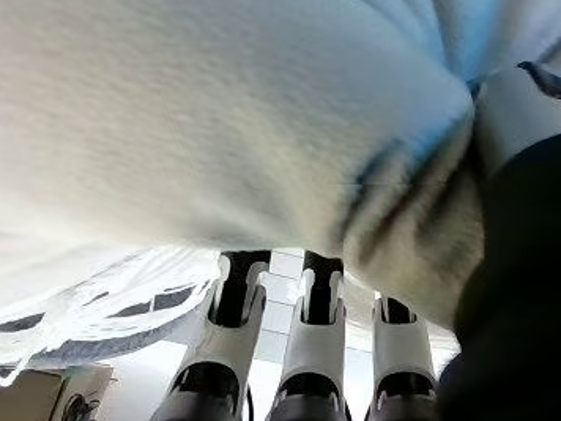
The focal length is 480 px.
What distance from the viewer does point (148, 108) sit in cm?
7.7

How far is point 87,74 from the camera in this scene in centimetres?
7.7

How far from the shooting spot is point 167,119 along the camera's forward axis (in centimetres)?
7.8

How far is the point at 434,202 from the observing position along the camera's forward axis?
7.6 cm

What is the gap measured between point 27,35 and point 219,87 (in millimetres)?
28

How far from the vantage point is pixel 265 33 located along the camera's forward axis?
71mm

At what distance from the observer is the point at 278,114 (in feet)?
0.243

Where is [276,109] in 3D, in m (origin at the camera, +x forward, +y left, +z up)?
(0.074, 0.001, 0.015)

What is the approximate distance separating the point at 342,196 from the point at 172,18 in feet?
0.121

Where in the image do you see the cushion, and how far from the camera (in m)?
[254,21], 0.071 m

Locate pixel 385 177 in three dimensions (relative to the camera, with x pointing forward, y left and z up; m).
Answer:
(0.075, -0.017, 0.005)

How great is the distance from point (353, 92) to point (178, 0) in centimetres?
2.8

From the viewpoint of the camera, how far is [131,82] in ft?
0.250

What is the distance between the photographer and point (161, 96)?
0.251 ft
